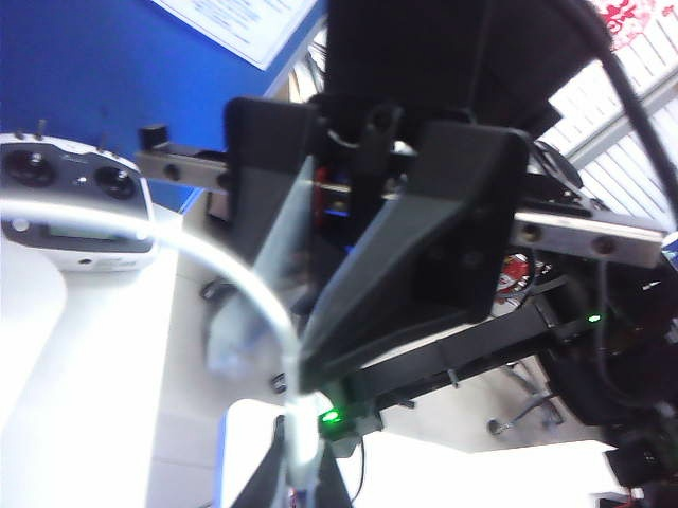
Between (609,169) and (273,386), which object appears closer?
(273,386)

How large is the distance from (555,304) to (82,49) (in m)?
0.54

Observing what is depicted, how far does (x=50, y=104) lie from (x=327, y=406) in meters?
0.45

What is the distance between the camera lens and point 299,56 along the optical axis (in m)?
0.54

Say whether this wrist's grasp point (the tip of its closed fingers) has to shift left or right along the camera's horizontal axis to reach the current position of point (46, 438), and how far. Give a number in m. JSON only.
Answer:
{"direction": "left", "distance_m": 0.242}

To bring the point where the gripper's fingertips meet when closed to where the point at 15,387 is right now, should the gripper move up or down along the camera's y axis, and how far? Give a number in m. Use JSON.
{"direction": "down", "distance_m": 0.063}

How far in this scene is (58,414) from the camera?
0.42 m

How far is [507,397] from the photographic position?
2.61 metres

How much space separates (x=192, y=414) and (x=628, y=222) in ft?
4.53

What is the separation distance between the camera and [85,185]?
1.756 ft

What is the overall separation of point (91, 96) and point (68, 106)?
1.17 inches

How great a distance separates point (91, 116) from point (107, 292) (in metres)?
0.20

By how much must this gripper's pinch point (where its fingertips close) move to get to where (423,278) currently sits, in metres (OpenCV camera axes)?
(0.033, -0.030, 0.057)

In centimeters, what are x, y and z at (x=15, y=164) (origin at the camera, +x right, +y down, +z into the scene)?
(-33.4, -9.1, 48.5)

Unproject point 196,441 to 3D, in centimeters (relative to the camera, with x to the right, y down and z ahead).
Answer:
(-40.9, 50.3, 130.3)

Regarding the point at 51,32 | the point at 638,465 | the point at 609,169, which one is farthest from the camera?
the point at 609,169

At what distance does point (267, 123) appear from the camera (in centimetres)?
14.4

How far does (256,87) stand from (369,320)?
488 millimetres

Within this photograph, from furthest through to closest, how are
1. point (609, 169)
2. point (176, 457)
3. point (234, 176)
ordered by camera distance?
1. point (609, 169)
2. point (176, 457)
3. point (234, 176)

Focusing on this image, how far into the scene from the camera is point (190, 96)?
1.803 feet

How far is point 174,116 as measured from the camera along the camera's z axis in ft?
1.86

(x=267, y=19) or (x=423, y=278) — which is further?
(x=267, y=19)

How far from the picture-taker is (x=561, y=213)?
15.4cm

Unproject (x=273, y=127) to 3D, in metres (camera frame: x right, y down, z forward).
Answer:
(-0.022, -0.038, 0.143)

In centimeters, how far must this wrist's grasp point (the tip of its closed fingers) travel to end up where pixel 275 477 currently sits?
1.3

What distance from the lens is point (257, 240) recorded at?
0.12 meters

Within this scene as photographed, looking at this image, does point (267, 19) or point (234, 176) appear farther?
point (267, 19)
